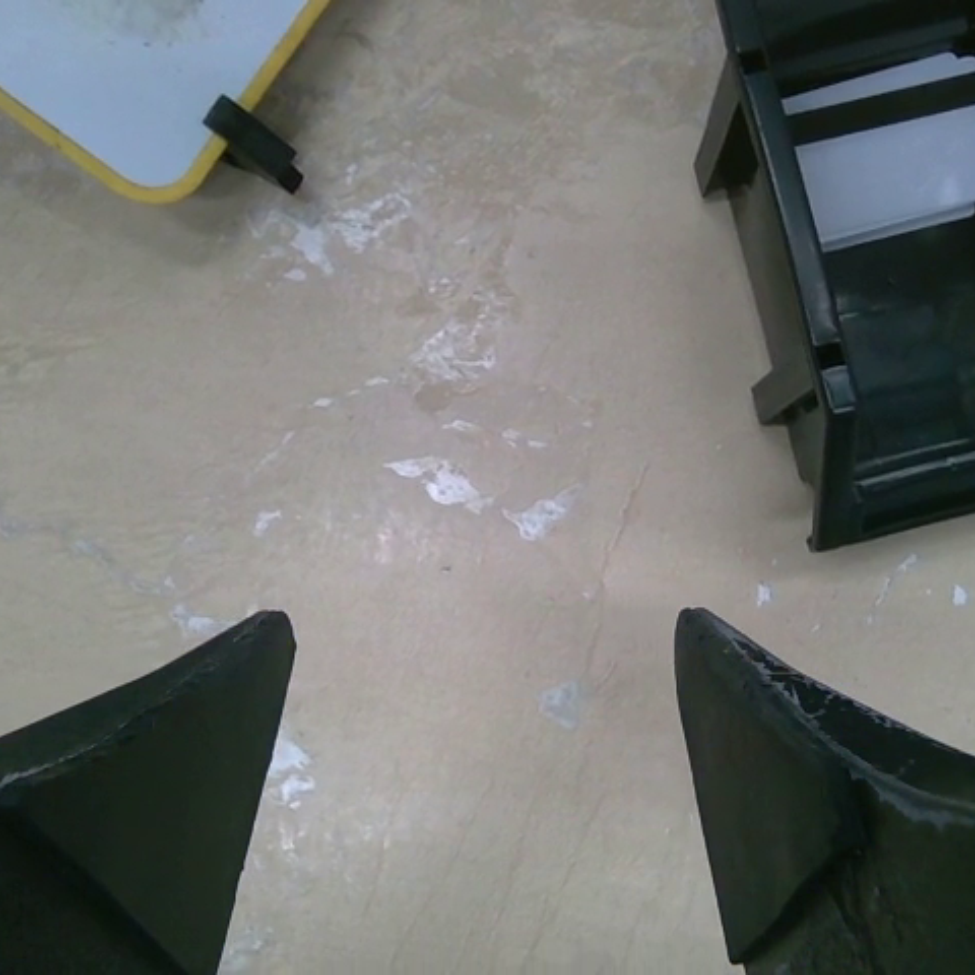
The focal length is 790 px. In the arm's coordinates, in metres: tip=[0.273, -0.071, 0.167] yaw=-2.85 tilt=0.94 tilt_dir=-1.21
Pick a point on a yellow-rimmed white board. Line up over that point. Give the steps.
Yellow-rimmed white board: at (114, 80)
Where the gripper would land: (532, 604)
Gap right in the image ≈ -0.142 m
Gap up in the image ≈ 0.180 m
Image right, in the arm's axes = (cos(yaw), sin(yaw)) = (cos(-2.85), sin(-2.85)) = (-0.958, -0.287)
Image up, in the arm's axes = (-sin(yaw), cos(yaw)) = (0.287, -0.958)
Move = gap right · image right + gap up · image up = -0.142 · (-0.958, -0.287) + 0.180 · (0.287, -0.958) = (0.188, -0.132) m
Goal = tip + move = (0.273, -0.071) + (0.188, -0.132) = (0.461, -0.203) m
Distance to move = √(0.188² + (-0.132)²) = 0.230 m
Lined up already (within 0.02 m)? 0.230 ≥ 0.02, so no
